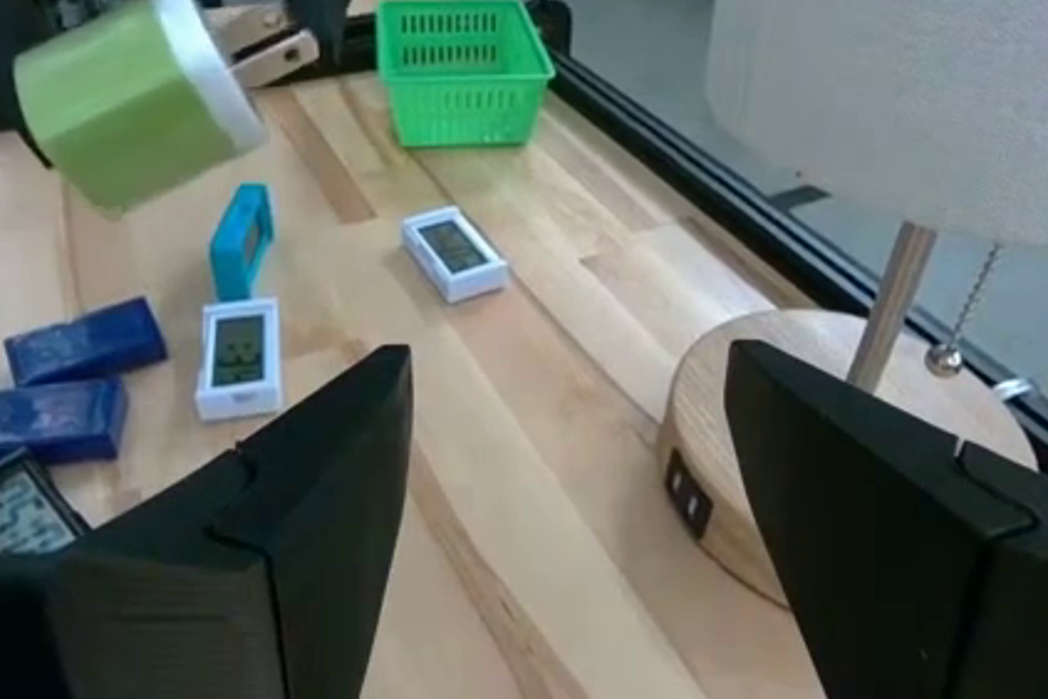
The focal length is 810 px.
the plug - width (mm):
35
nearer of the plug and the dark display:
plug
